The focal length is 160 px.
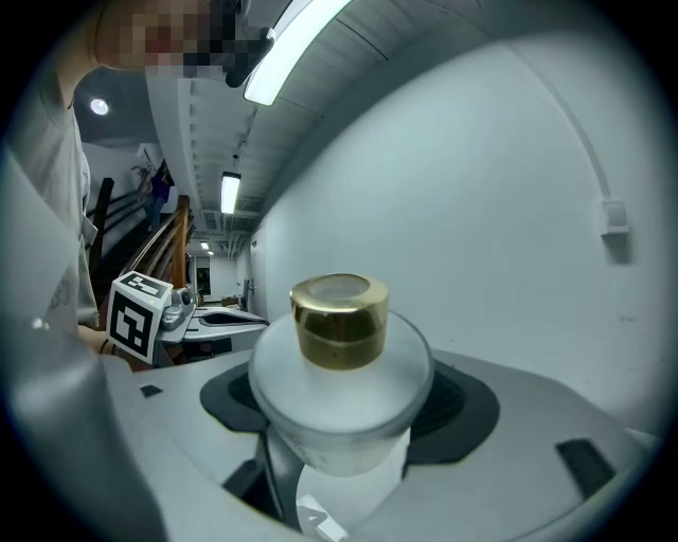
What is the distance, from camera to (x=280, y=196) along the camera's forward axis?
1.724 m

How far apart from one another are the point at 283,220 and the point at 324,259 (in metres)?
0.902

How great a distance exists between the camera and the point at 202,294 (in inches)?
150.93

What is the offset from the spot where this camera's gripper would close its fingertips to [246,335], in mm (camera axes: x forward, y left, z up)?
(54, 101, -22)

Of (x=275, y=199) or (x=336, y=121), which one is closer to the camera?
(x=336, y=121)

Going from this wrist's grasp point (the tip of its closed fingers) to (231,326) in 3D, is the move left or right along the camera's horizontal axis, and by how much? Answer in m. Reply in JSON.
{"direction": "left", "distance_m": 0.120}

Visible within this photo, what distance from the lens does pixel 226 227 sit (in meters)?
2.809

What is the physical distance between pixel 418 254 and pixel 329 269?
57.6 centimetres

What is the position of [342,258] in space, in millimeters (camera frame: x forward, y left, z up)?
(905, -9, 61)

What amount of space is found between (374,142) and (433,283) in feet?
2.388

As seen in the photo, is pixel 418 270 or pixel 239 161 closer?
pixel 418 270

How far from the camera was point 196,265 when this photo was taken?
11.640 feet

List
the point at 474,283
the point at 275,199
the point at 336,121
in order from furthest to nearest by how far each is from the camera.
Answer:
the point at 275,199, the point at 336,121, the point at 474,283

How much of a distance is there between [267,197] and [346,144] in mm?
1774

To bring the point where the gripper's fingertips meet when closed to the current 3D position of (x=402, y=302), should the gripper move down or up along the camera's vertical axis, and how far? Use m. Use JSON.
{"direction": "down", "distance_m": 0.080}

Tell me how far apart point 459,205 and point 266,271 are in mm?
2280

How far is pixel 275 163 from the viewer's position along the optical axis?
1.584 metres

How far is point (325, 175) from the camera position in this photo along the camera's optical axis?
3.305ft

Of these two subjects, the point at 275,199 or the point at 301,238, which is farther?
the point at 275,199

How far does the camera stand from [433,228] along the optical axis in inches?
19.98

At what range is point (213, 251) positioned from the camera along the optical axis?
353.8 centimetres

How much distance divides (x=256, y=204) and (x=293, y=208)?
62.09 inches

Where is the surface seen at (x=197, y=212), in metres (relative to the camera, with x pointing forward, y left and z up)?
(2.048, 2.379, 0.952)

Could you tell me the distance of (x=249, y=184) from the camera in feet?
6.331

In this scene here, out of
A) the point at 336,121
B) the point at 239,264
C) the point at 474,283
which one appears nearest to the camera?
the point at 474,283

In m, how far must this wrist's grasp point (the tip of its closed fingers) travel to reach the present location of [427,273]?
0.534

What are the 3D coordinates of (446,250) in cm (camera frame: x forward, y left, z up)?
(47.7, -35.2, 6.4)
